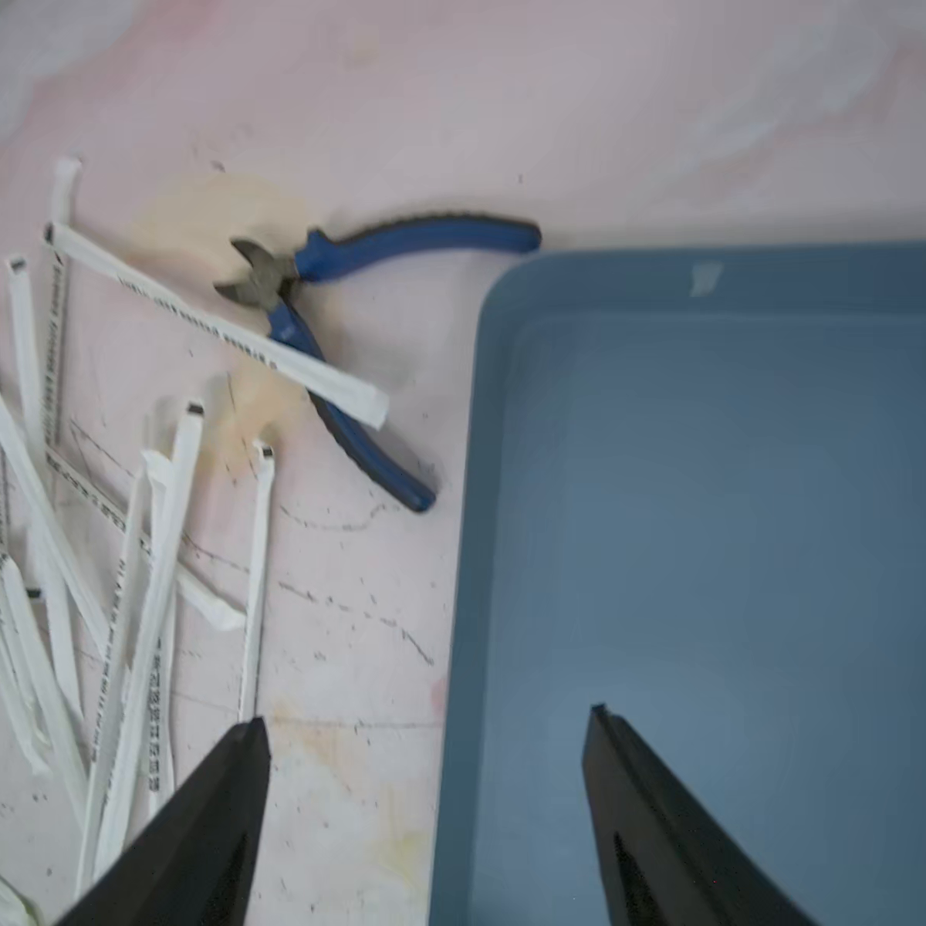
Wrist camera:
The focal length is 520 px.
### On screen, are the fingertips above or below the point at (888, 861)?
The fingertips appear above the point at (888, 861) in the picture.

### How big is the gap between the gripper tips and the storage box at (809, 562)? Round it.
I estimate 18 centimeters.

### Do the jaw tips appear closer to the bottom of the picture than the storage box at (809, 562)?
Yes.

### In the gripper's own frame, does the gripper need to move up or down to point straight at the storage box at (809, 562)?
Move the gripper down.

